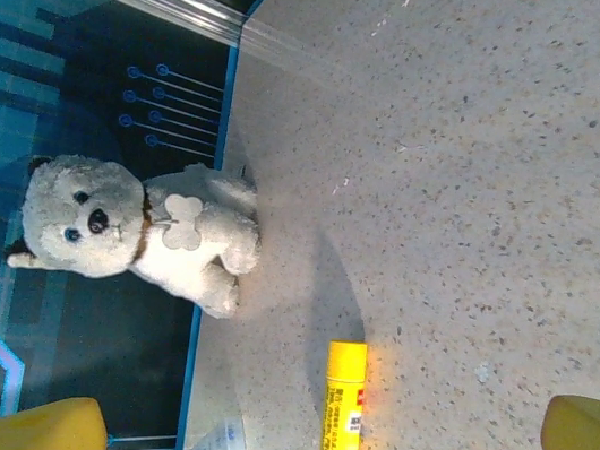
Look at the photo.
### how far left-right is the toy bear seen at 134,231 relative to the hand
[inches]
Best guess: 6.5 inches to the left.

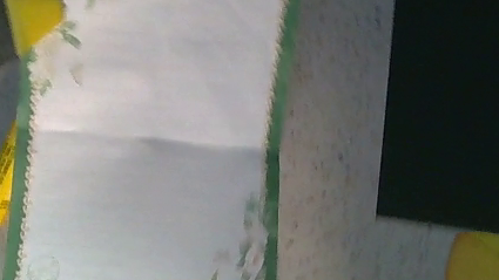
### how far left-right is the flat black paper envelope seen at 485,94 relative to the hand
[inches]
Best guess: 6.4 inches to the right.

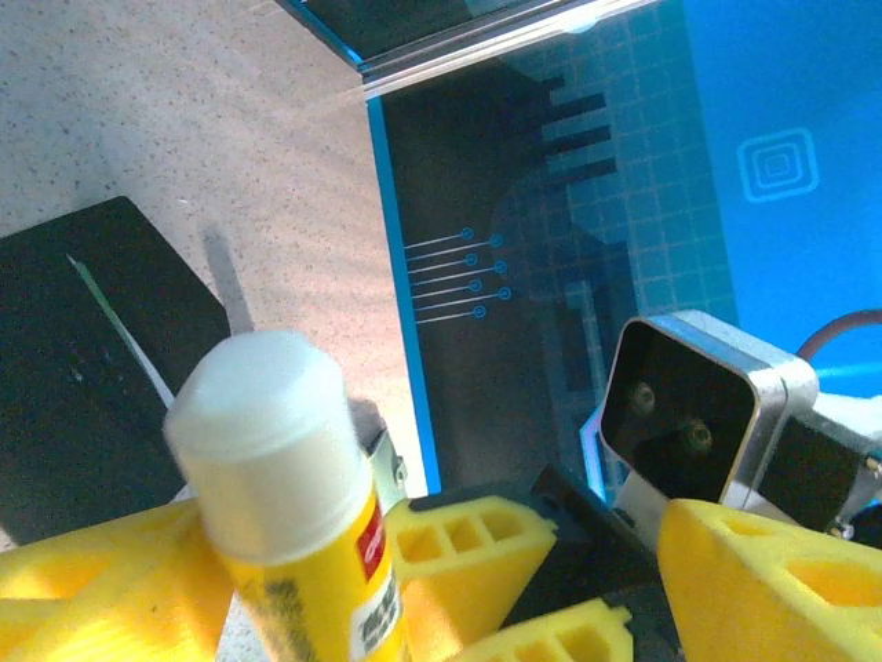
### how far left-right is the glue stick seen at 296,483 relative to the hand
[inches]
Best guess: 0.7 inches to the left.

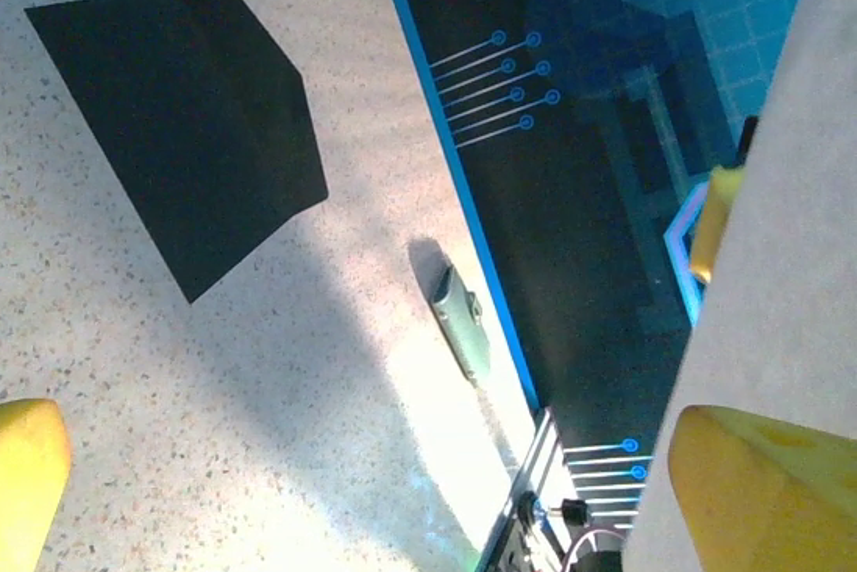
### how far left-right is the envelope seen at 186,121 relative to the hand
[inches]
Best guess: 4.5 inches to the left.

